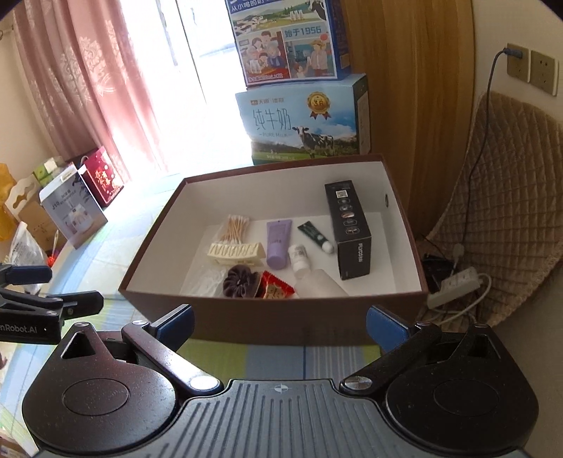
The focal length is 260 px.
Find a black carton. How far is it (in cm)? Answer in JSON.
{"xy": [352, 236], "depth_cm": 32.3}
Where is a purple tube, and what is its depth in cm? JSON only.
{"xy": [278, 229], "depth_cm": 45.4}
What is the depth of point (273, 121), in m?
0.54
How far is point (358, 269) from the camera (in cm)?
36.0
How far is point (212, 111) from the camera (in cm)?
159.5
